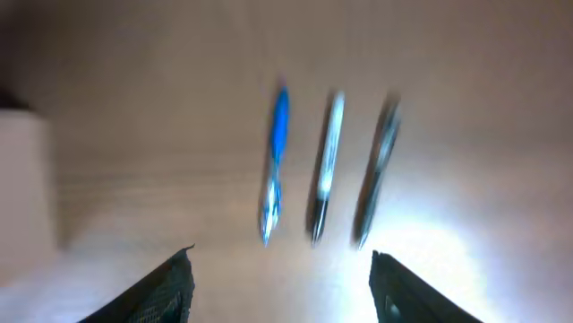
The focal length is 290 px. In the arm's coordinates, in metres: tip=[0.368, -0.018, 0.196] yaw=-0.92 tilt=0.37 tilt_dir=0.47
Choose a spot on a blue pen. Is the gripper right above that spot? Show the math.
Blue pen: at (276, 161)
Going straight down, the gripper lands at: (271, 182)
Offset right in the picture ≈ 0.006 m
Offset up in the picture ≈ 0.021 m
Picture right, in the arm's axes = (cos(yaw), sin(yaw)) = (cos(-0.92), sin(-0.92)) = (0.606, -0.796)
Picture up, in the arm's axes = (-sin(yaw), cos(yaw)) = (0.796, 0.606)
Move = offset right · picture right + offset up · picture up = 0.006 · (0.606, -0.796) + 0.021 · (0.796, 0.606) = (0.020, 0.008) m
New position = tip + move = (0.368, -0.018) + (0.020, 0.008) = (0.388, -0.010) m
Distance to move = √(0.020² + 0.008²) = 0.022 m
Lined up (within 0.02 m)? 0.022 ≥ 0.02, so no
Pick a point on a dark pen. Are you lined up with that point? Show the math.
Dark pen: at (378, 170)
Going straight down, the gripper lands at: (271, 182)
Offset right in the picture ≈ 0.113 m
Offset up in the picture ≈ 0.011 m
Picture right, in the arm's axes = (cos(yaw), sin(yaw)) = (cos(-0.92), sin(-0.92)) = (0.606, -0.796)
Picture up, in the arm's axes = (-sin(yaw), cos(yaw)) = (0.796, 0.606)
Move = offset right · picture right + offset up · picture up = 0.113 · (0.606, -0.796) + 0.011 · (0.796, 0.606) = (0.077, -0.083) m
New position = tip + move = (0.368, -0.018) + (0.077, -0.083) = (0.445, -0.101) m
Distance to move = √(0.077² + (-0.083)²) = 0.113 m
Lined up (within 0.02 m)? 0.113 ≥ 0.02, so no
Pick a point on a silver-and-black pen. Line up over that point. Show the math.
Silver-and-black pen: at (327, 166)
Going straight down, the gripper lands at: (271, 182)
Offset right in the picture ≈ 0.057 m
Offset up in the picture ≈ 0.017 m
Picture right, in the arm's axes = (cos(yaw), sin(yaw)) = (cos(-0.92), sin(-0.92)) = (0.606, -0.796)
Picture up, in the arm's axes = (-sin(yaw), cos(yaw)) = (0.796, 0.606)
Move = offset right · picture right + offset up · picture up = 0.057 · (0.606, -0.796) + 0.017 · (0.796, 0.606) = (0.048, -0.035) m
New position = tip + move = (0.368, -0.018) + (0.048, -0.035) = (0.416, -0.053) m
Distance to move = √(0.048² + (-0.035)²) = 0.059 m
Lined up already (within 0.02 m)? 0.059 ≥ 0.02, so no
